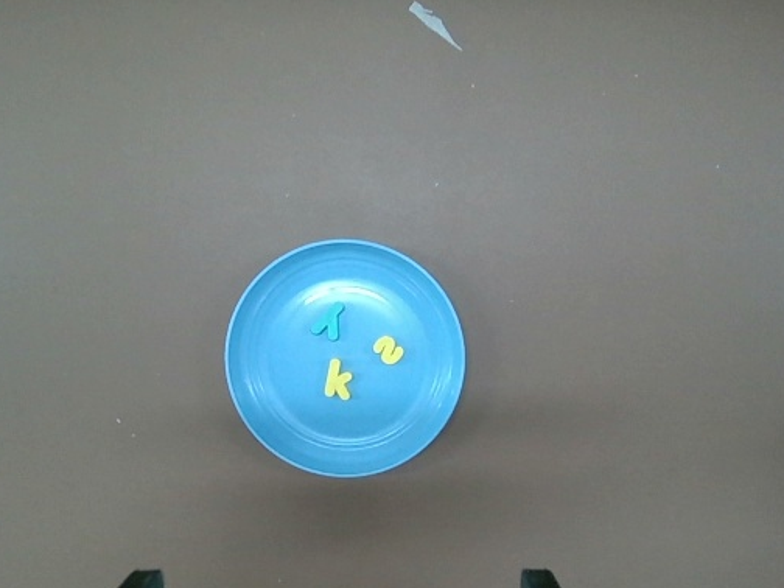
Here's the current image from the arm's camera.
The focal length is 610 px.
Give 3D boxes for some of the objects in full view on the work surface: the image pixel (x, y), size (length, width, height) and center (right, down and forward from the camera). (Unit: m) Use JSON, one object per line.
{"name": "blue plate", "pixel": [346, 358], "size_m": [0.193, 0.192, 0.021], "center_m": [-0.039, 0.055, 0.507]}

